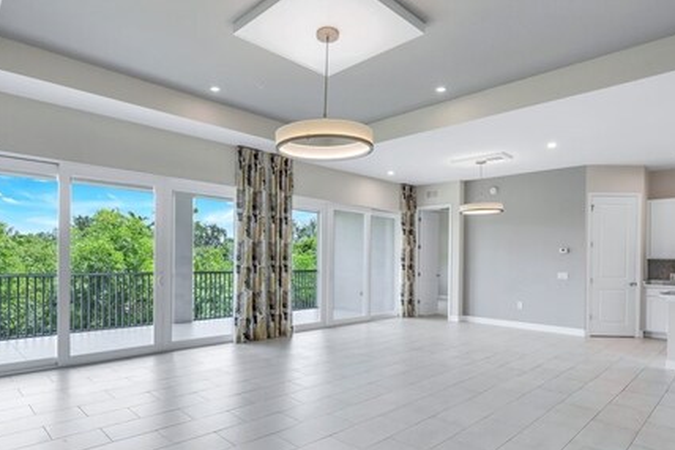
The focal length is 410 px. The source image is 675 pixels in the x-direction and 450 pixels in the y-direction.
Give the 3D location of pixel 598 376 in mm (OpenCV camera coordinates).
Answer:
(2929, 1727, 4693)

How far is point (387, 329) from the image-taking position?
7634 millimetres

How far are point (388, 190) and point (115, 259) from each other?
5.73 m

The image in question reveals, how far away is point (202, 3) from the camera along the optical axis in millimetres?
3374

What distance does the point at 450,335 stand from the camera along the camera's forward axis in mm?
7086

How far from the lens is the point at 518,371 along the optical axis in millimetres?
4815

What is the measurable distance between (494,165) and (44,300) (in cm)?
717

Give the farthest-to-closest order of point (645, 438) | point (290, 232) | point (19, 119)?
point (290, 232) > point (19, 119) > point (645, 438)

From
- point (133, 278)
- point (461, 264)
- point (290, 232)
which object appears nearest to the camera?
point (133, 278)

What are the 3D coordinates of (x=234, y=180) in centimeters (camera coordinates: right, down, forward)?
(-157, -64, 624)

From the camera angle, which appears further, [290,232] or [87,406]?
[290,232]

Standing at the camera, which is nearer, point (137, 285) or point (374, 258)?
point (137, 285)

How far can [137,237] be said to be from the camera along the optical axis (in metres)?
5.33

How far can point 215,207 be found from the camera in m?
6.21

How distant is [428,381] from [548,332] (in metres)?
4.42

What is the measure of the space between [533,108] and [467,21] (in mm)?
1608

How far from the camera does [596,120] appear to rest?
17.1 feet

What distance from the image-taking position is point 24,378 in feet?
13.3

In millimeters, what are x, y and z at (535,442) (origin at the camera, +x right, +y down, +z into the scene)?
(1412, 1569, 2919)

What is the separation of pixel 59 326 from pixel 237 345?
2.29m

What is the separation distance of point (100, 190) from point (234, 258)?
204cm

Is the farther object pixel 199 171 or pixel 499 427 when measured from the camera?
pixel 199 171

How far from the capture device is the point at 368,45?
380 cm
